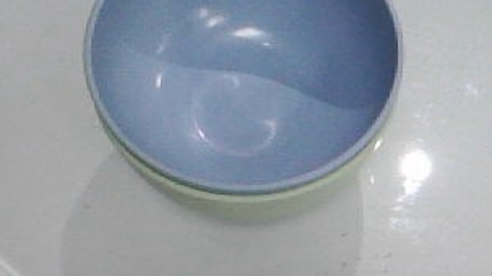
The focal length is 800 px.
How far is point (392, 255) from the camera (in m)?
0.376
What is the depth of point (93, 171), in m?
0.395
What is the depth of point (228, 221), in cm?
38.2
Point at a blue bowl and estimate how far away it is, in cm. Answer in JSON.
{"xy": [242, 41], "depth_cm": 40.1}
